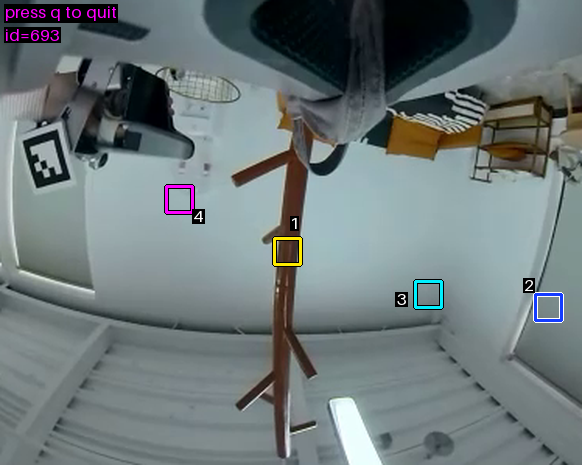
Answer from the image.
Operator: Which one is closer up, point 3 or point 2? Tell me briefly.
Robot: The closer one is point 2.
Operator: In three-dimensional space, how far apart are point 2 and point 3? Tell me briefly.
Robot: About 1.37 m apart.
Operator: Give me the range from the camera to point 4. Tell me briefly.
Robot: The depth is 2.11 m.
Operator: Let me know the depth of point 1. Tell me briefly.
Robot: Estimated at 0.38 m.
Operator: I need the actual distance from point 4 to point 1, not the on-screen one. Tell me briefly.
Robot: Estimated: 2.01 m.
